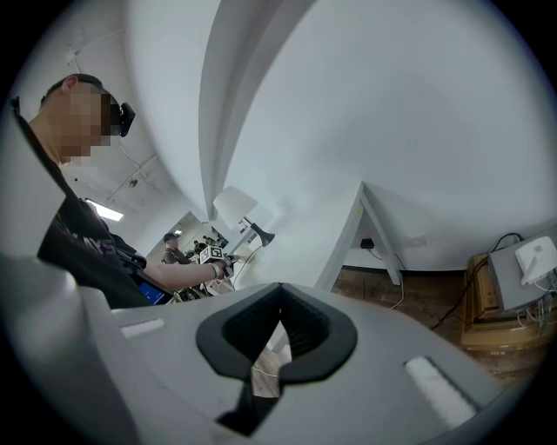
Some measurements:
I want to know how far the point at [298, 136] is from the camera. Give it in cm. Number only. 47.6
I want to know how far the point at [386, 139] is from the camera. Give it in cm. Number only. 29.6
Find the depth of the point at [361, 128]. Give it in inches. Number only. 12.6
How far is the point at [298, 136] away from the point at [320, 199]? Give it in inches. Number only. 12.7
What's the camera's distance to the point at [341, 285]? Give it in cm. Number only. 95.8
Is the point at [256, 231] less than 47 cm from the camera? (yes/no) No.
